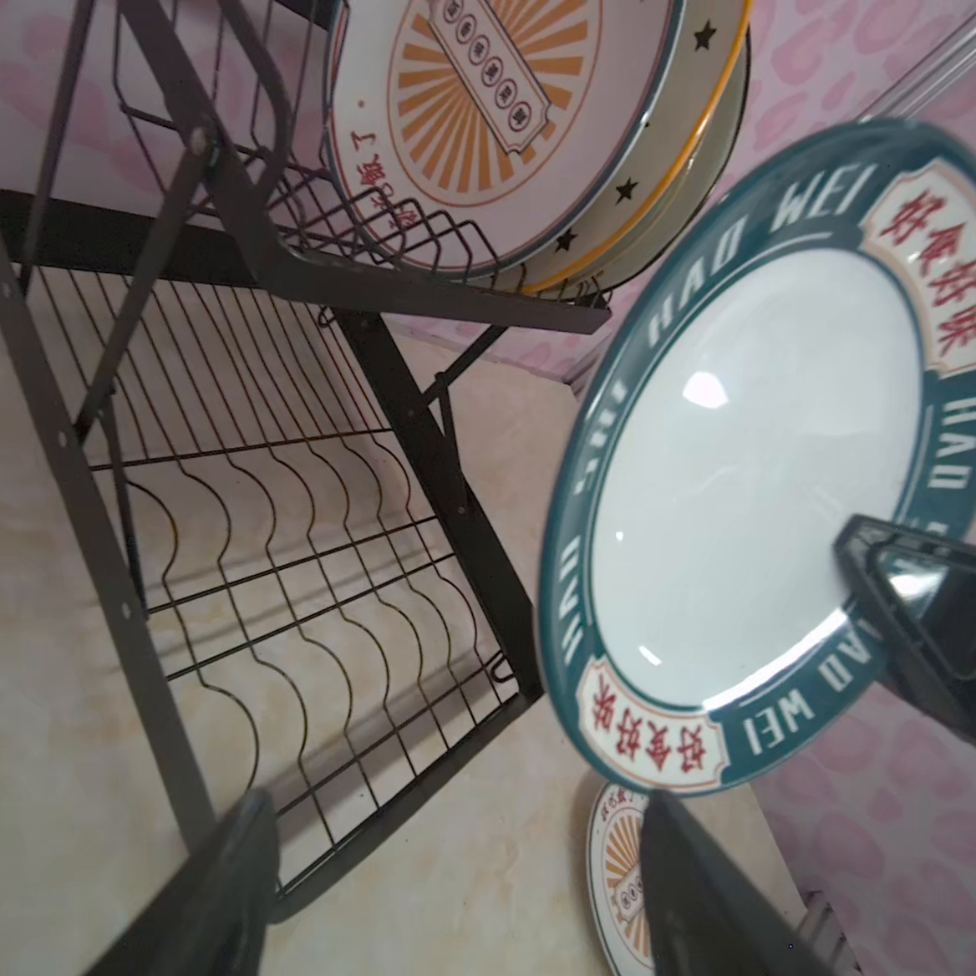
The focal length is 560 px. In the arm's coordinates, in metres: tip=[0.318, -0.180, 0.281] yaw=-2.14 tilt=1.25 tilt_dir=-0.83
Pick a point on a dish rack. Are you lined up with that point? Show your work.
Dish rack: pixel (317, 607)
Spot straight below the gripper: (76, 941)
Gap right in the image: about 0.081 m
Gap up in the image: about 0.180 m
Image right, in the arm's axes = (cos(yaw), sin(yaw)) = (cos(-2.14), sin(-2.14)) = (-0.539, -0.842)
Image up, in the arm's axes = (-sin(yaw), cos(yaw)) = (0.842, -0.539)
Move = gap right * image right + gap up * image up = 0.081 * (-0.539, -0.842) + 0.180 * (0.842, -0.539) = (0.108, -0.165) m
Target = tip + move = (0.318, -0.180) + (0.108, -0.165) = (0.426, -0.345) m
Length of the move = sqrt(0.108^2 + (-0.165)^2) = 0.197 m
Lined up (within 0.02 m)? 0.197 >= 0.02, so no
